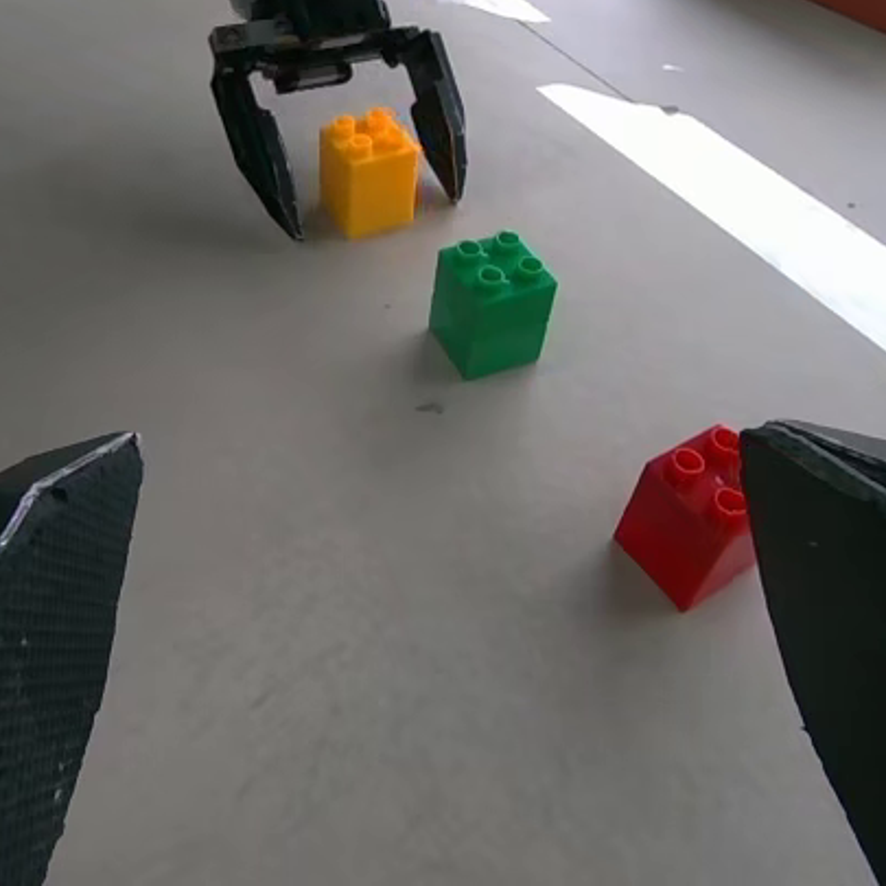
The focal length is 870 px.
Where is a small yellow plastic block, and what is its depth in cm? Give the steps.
Location: (370, 158)
Opposite edges: (369, 110), (369, 232)
Span in pixels = 232 - 110 = 122 px
Physical span ~ 4.9 cm
Distance = focal length * physical span / span in pixels = 870 * 4.9 / 122 = 34.9 cm
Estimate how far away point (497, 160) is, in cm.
40.6
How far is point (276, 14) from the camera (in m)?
0.344
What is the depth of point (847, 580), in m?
0.076
